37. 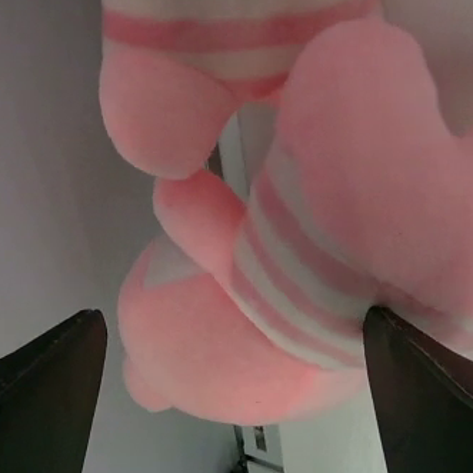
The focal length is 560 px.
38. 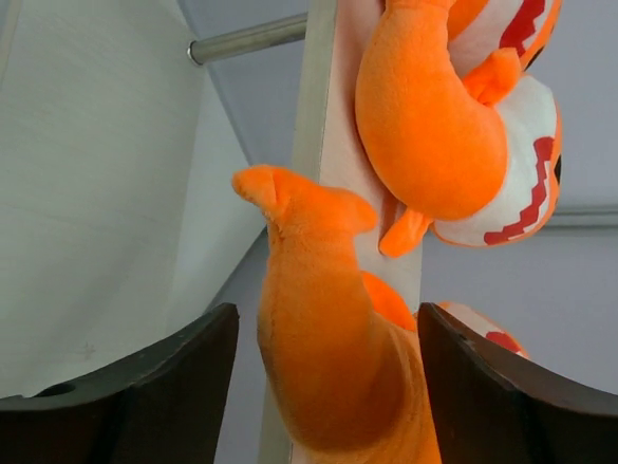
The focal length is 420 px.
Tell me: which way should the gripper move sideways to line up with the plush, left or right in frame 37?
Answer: Right
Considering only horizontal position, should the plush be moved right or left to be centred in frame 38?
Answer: Left
